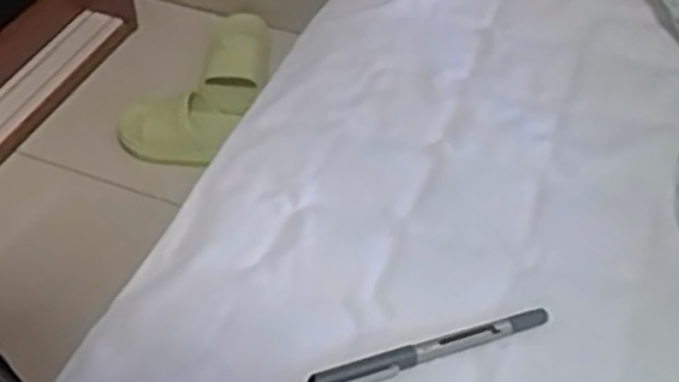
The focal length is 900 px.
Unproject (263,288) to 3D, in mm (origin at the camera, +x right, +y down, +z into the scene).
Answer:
(-44, 57, 521)

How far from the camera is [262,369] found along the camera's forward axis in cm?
48.1

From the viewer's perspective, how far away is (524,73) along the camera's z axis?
2.102 ft

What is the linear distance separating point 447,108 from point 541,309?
0.590 ft

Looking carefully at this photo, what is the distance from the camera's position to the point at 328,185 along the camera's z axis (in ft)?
1.949

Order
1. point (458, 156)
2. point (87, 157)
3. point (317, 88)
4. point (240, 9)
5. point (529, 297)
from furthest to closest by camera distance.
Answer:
point (240, 9)
point (87, 157)
point (317, 88)
point (458, 156)
point (529, 297)

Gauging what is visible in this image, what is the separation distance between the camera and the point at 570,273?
1.735 feet

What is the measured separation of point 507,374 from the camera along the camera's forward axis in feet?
1.561

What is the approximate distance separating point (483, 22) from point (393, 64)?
0.085 m

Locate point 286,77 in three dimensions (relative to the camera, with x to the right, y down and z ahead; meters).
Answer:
(-0.042, -0.090, 0.717)

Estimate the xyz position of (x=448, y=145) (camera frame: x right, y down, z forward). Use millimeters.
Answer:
(73, -30, 610)

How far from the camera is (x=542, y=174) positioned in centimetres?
58.2

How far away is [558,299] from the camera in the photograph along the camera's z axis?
0.513m

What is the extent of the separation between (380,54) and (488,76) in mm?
88

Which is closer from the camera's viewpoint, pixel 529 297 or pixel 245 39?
pixel 529 297

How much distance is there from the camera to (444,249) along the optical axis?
54.2 centimetres

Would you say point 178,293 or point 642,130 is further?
point 642,130

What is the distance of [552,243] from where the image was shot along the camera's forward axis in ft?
1.784

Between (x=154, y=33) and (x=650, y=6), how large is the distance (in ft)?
3.766

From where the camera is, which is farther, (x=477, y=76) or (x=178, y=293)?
(x=477, y=76)

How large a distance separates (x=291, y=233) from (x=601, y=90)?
257mm

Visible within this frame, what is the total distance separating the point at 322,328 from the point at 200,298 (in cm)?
7.7

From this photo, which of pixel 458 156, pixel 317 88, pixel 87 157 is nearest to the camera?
pixel 458 156
